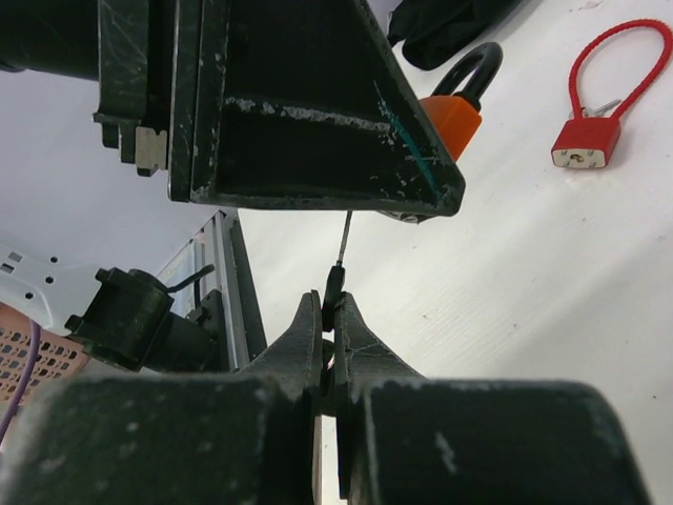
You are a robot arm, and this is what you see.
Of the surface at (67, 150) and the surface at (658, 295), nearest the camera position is the surface at (658, 295).
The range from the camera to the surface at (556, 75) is 34.1 cm.
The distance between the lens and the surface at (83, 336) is 34.7 cm.
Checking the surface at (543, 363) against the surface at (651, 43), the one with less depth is the surface at (543, 363).
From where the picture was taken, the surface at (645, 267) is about 21.9 cm away.
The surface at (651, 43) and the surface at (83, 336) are 49.9 cm apart.
